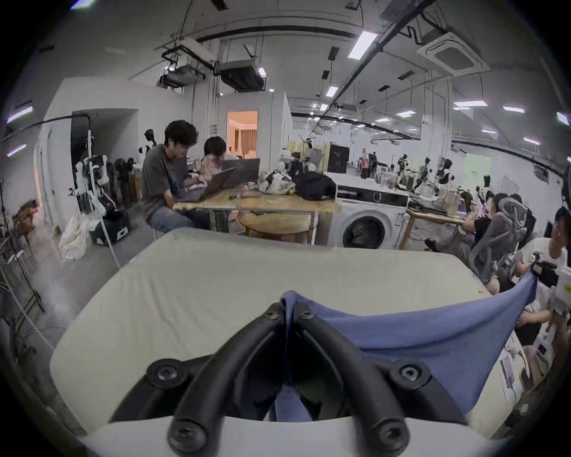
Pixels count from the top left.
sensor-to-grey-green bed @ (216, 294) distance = 536 millimetres
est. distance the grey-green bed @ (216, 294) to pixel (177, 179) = 1058 millimetres
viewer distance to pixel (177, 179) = 1133 millimetres
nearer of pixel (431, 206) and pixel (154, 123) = Pixel (431, 206)
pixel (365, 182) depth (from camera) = 1208 millimetres
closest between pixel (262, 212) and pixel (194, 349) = Pixel (194, 349)
